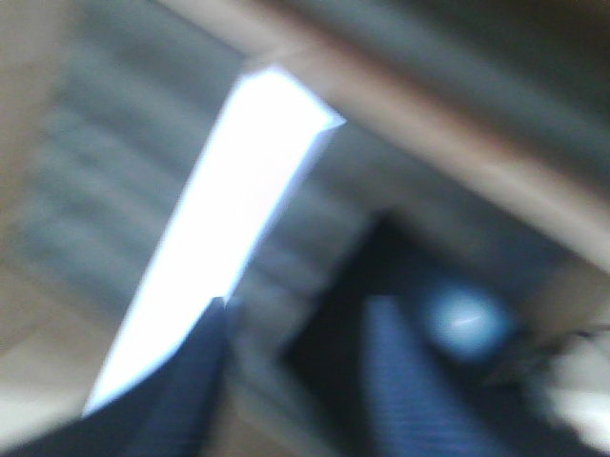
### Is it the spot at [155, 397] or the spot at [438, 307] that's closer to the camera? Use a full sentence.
Of the two, the spot at [155, 397] and the spot at [438, 307], the one nearest the camera is the spot at [155, 397].

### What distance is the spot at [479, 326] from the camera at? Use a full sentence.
Seen from the camera, the spot at [479, 326] lies at a depth of 53.5 centimetres.

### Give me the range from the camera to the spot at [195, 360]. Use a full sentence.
Measured from the camera, the spot at [195, 360] is 9.4 centimetres away.

